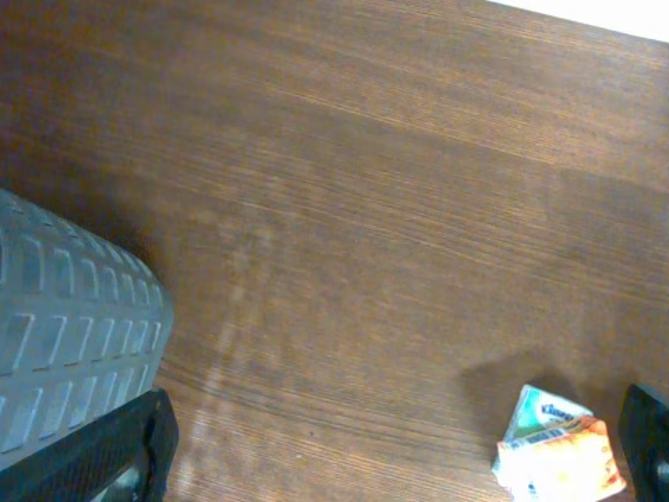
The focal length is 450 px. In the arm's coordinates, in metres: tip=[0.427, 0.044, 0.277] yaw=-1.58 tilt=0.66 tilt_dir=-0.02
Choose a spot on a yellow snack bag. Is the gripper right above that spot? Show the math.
Yellow snack bag: at (559, 462)
Where the gripper would land: (397, 362)
Gap right in the image ~ 0.112 m
Gap up in the image ~ -0.064 m
Image right, in the arm's axes = (cos(yaw), sin(yaw)) = (cos(-1.58), sin(-1.58)) = (-0.009, -1.000)
Image up, in the arm's axes = (-sin(yaw), cos(yaw)) = (1.000, -0.009)
Move = gap right * image right + gap up * image up = 0.112 * (-0.009, -1.000) + (-0.064) * (1.000, -0.009) = (-0.065, -0.111) m
Target = tip + move = (0.427, 0.044) + (-0.065, -0.111) = (0.362, -0.067) m
Length of the move = sqrt((-0.065)**2 + (-0.111)**2) = 0.129 m
Lined up (within 0.02 m)? 0.129 >= 0.02, so no
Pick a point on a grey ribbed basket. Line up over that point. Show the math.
Grey ribbed basket: at (63, 311)
Where the gripper would land: (397, 362)
Gap right in the image ~ -0.166 m
Gap up in the image ~ 0.029 m
Image right, in the arm's axes = (cos(yaw), sin(yaw)) = (cos(-1.58), sin(-1.58)) = (-0.009, -1.000)
Image up, in the arm's axes = (-sin(yaw), cos(yaw)) = (1.000, -0.009)
Move = gap right * image right + gap up * image up = -0.166 * (-0.009, -1.000) + 0.029 * (1.000, -0.009) = (0.030, 0.166) m
Target = tip + move = (0.427, 0.044) + (0.030, 0.166) = (0.457, 0.210) m
Length of the move = sqrt(0.030**2 + 0.166**2) = 0.169 m
Lined up before moving (within 0.02 m)? 0.169 >= 0.02, so no
